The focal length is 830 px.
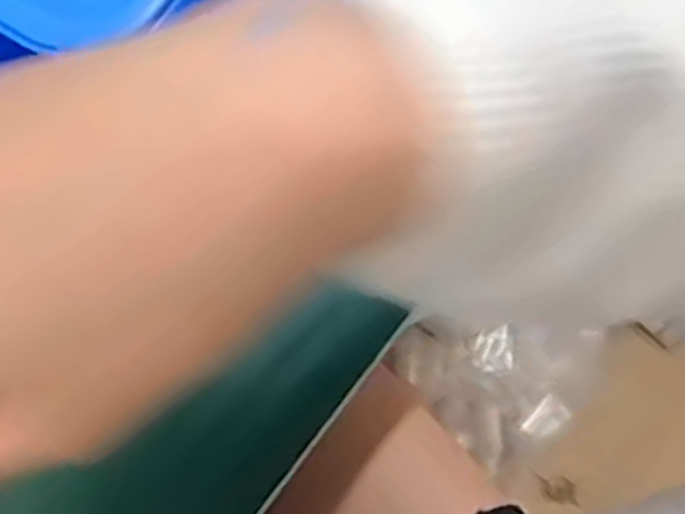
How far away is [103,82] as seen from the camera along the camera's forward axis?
0.132 meters

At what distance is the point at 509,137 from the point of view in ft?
0.451

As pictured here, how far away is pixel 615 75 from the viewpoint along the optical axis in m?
0.149

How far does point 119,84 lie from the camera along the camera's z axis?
0.131 m
